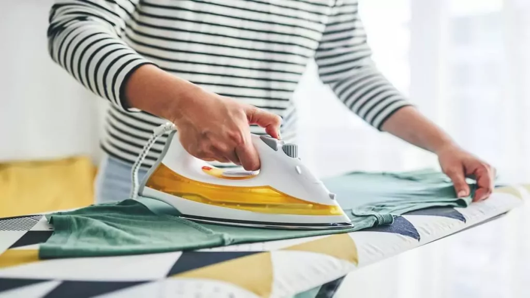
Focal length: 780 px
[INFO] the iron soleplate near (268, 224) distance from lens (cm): 94.5
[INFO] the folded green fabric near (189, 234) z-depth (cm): 89.1
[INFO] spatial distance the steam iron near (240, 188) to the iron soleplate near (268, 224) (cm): 6.8
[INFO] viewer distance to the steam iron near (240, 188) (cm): 98.7
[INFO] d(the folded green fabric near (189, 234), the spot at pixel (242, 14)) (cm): 48.1
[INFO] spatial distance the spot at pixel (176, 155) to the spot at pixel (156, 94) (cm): 13.0
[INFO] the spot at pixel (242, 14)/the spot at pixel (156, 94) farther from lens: spot at pixel (242, 14)
